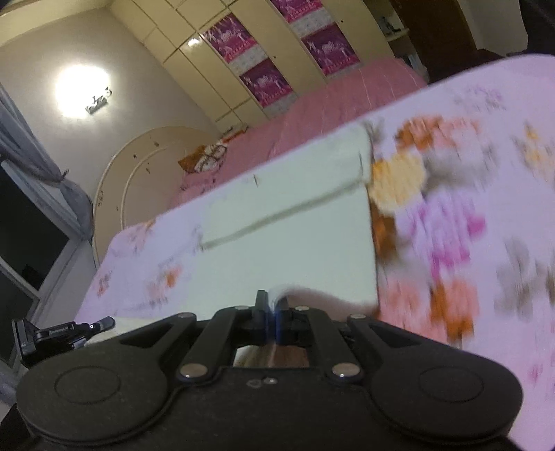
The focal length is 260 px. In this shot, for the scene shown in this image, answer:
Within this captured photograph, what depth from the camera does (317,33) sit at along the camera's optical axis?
71.50 inches

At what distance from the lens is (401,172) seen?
1.111 feet

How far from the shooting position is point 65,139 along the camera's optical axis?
1279 millimetres

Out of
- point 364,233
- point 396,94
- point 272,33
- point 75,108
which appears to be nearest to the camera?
point 364,233

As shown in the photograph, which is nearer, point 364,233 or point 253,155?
point 364,233

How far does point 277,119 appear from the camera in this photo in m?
2.01

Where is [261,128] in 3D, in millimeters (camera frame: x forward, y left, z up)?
(2072, 92, 925)

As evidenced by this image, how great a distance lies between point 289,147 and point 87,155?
55.93 inches

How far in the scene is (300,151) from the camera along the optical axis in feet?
1.92

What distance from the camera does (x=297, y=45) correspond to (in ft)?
6.39

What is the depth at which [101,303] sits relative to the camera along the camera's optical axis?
0.75m

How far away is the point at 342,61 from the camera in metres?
1.99

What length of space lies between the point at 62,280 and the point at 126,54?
7.226 feet

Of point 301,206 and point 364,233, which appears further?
point 301,206

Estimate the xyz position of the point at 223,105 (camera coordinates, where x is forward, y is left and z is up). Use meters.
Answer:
(2.563, 0.546, 1.460)

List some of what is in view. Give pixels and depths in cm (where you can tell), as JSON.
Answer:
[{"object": "pink bed", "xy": [330, 108], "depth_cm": 140.6}, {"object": "black gadget", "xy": [59, 335]}]

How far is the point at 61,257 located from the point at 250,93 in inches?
90.90

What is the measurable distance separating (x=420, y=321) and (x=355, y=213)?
0.580 ft
